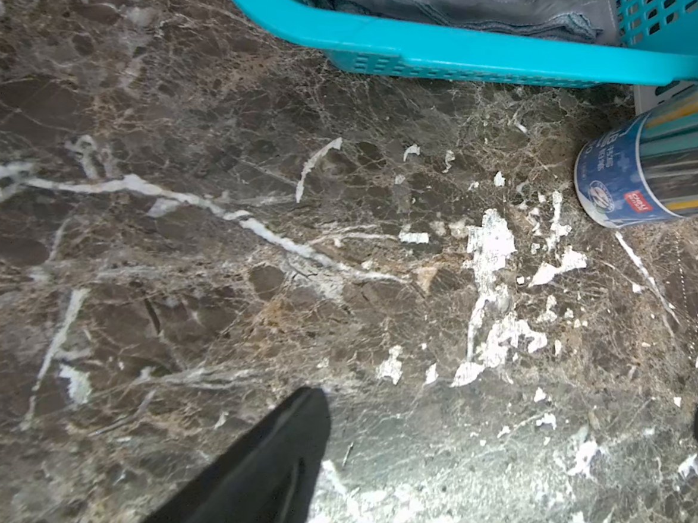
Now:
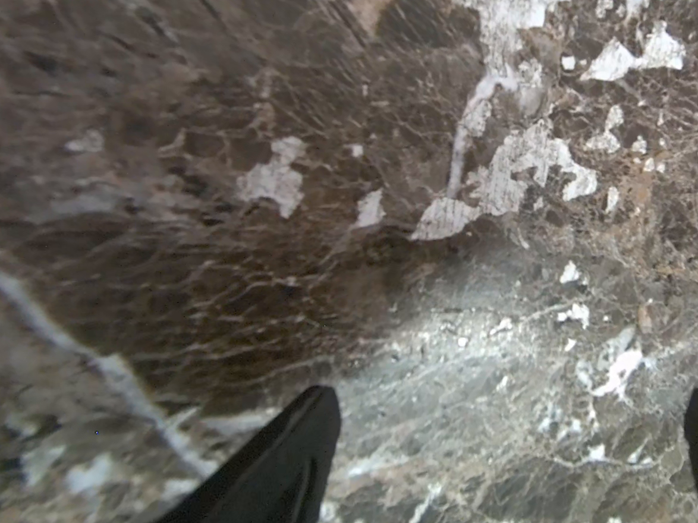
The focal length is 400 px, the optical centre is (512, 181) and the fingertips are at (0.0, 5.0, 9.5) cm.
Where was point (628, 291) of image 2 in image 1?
[578, 402]
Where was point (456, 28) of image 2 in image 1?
[463, 279]
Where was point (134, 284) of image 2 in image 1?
[337, 424]
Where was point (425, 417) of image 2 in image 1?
[467, 491]
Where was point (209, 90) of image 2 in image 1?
[365, 331]
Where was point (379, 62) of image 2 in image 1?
[431, 303]
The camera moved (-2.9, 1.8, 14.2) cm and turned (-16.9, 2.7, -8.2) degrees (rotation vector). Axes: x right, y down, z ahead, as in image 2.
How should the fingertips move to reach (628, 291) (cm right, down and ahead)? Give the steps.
Match in image 1: (578, 402)
Lens distortion: small
Corrected for the turn = (578, 402) rotated by (16.9, -2.7, 8.2) degrees = (532, 271)
Disparity in x = 532 - 628 = -96 px
Pixels from centre = 532 - 512 = 20 px
Depth = (focal length · move right - pixels from centre · move ahead) / disparity = (400 · (-2.9) - 20 · 14.2) / (-96) = (-1160 - 284) / (-96) = -1444 / (-96) = 15.0 cm
Right of the camera ≈ 4.4 cm
Down from the camera ≈ 3.8 cm
Offset = (right, down, depth) - fingertips = (4.4, 3.8, 15.0) - (0.0, 5.0, 9.5) = (4.4, -1.2, 5.5) cm
Between the fingers? no
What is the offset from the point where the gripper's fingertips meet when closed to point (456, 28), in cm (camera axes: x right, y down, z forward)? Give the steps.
Match in image 1: (463, 279)
Lens distortion: small, but non-square pixels can throw off triangulation
Estimated depth ≈ 11.7 cm
Right of the camera ≈ -1.6 cm
Down from the camera ≈ -4.2 cm
Offset = (right, down, depth) - fingertips = (-1.6, -4.2, 11.7) - (0.0, 5.0, 9.5) = (-1.6, -9.2, 2.2) cm
Between the fingers? no
